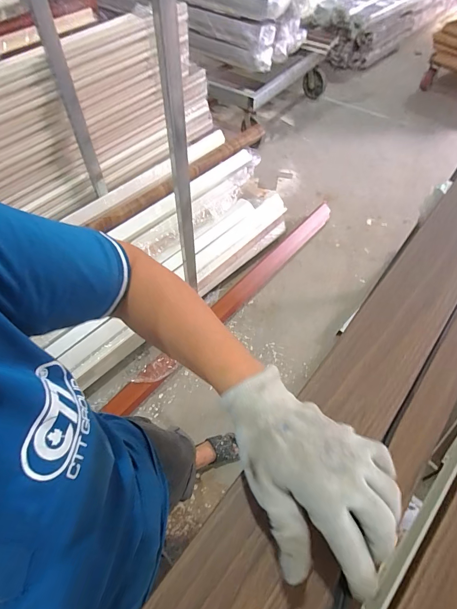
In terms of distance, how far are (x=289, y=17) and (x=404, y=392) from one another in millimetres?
2753

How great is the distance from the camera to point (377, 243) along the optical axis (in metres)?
2.003

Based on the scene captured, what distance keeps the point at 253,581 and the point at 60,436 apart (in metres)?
0.176

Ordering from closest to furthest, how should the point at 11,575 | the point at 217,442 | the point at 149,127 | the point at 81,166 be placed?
1. the point at 11,575
2. the point at 217,442
3. the point at 81,166
4. the point at 149,127

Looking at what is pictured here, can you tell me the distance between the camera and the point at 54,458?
219 millimetres

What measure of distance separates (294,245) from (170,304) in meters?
1.625

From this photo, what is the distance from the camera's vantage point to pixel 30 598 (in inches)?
7.27

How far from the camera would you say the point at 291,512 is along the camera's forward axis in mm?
218

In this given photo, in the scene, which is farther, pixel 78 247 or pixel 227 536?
pixel 78 247

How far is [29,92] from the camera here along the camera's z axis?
122.6 centimetres

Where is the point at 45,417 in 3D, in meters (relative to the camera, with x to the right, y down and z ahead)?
(-0.126, 0.079, 0.218)

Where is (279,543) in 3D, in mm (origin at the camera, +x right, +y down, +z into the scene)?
(35, 163, 215)

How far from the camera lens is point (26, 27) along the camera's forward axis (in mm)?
1877

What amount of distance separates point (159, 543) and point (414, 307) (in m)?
0.436

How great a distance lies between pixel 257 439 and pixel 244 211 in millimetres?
1548

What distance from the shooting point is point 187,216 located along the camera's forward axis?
4.034ft

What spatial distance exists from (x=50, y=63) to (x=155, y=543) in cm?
141.3

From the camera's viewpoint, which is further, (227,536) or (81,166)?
(81,166)

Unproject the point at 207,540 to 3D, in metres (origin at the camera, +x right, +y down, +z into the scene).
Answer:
(-0.017, 0.184, 0.245)

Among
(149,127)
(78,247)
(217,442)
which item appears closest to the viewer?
(78,247)

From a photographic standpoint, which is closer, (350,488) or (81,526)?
(350,488)

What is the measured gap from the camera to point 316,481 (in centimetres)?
20.8

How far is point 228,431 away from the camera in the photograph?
1266mm
